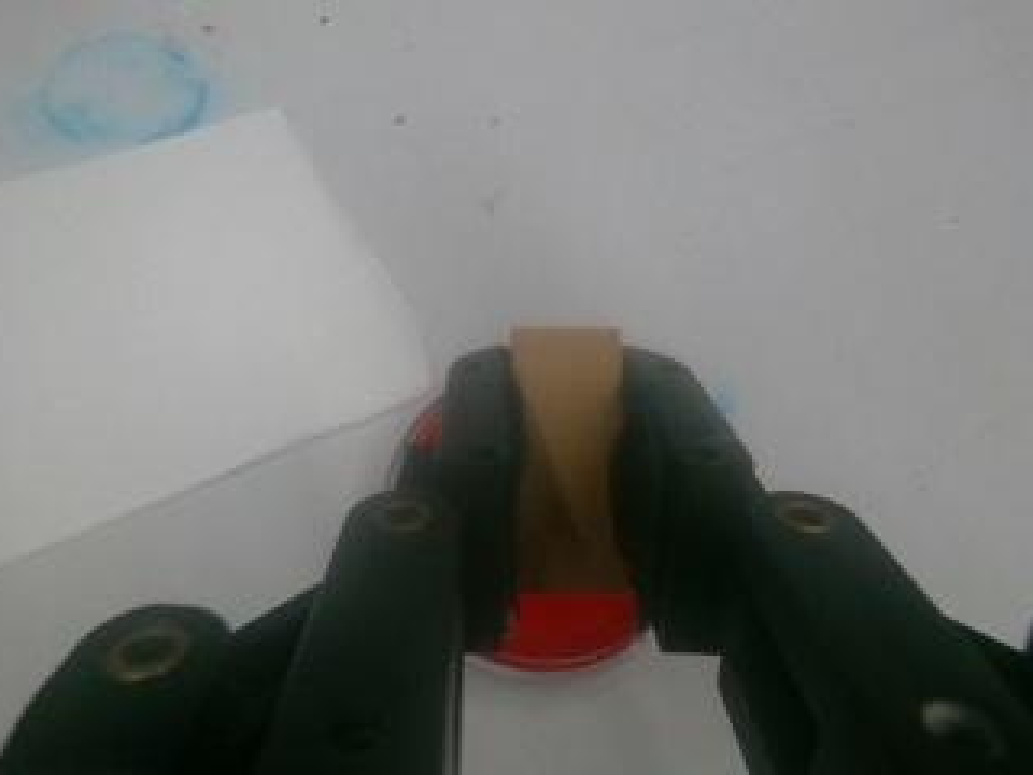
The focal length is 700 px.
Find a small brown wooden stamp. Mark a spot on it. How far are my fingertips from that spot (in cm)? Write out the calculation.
Where the fingertips would meet: at (561, 428), depth ≈ 11.2 cm
Small brown wooden stamp: at (566, 437), depth ≈ 9.7 cm
Ahead = object depth - fingertip depth = 9.7 - 11.2 = -1.5 cm
Right of the fingertips ≈ 0.0 cm
Down from the fingertips ≈ 0.0 cm
Total distance = √(ahead² + right² + down²) = √((-1.5)² + 0.0² + 0.0²) = 1.5 cm
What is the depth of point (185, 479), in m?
0.180
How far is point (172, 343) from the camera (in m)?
0.193
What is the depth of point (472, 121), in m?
0.239
